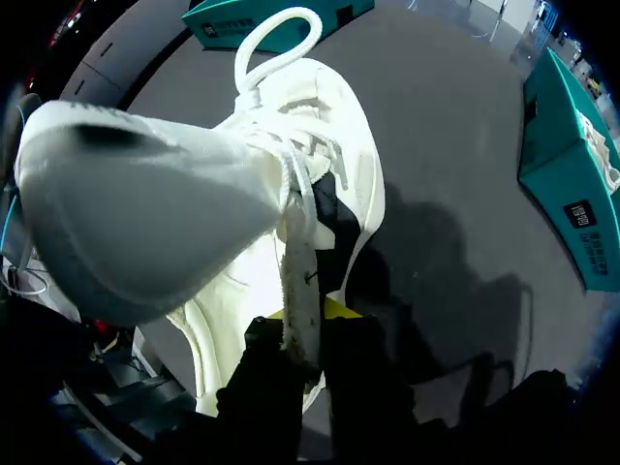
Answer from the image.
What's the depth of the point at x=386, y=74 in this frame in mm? roughly 235 mm
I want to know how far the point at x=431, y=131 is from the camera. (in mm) roughly 212 mm
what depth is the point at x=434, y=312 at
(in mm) roughly 184 mm
